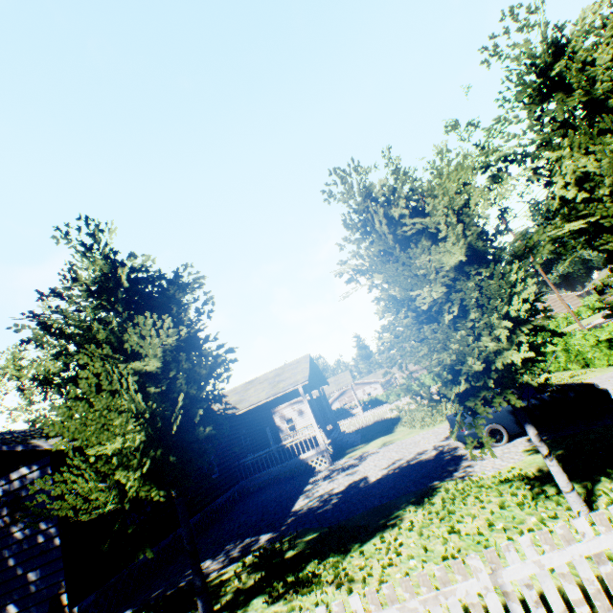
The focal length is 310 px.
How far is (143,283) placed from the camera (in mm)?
6828

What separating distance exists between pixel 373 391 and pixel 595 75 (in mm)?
56828

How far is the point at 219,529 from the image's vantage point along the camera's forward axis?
1123cm

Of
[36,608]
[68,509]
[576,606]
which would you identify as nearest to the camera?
[576,606]

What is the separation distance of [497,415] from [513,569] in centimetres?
768

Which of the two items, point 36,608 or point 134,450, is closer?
point 134,450

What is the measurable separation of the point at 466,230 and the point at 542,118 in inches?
143

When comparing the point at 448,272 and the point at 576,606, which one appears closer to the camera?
the point at 576,606

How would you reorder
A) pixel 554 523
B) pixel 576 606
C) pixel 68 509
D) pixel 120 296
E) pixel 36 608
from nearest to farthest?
pixel 576 606, pixel 68 509, pixel 554 523, pixel 120 296, pixel 36 608

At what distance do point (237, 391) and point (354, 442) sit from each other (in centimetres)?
854

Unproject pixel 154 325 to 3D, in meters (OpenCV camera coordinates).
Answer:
(-3.34, 0.41, 6.75)

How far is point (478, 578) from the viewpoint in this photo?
133 inches

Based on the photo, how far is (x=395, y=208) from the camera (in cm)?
615

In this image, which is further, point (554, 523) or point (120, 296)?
point (120, 296)

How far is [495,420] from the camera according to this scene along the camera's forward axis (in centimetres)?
991

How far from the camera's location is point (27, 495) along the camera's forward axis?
7.67 m

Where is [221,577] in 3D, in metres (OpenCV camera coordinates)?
(-1.95, 6.21, 7.04)

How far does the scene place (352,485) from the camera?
35.7 ft

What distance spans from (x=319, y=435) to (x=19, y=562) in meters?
11.7

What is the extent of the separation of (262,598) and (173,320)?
5.40m

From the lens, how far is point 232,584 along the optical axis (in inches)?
251

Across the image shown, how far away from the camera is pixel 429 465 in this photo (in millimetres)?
10227

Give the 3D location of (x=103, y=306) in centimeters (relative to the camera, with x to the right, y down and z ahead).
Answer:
(-423, -1, 640)
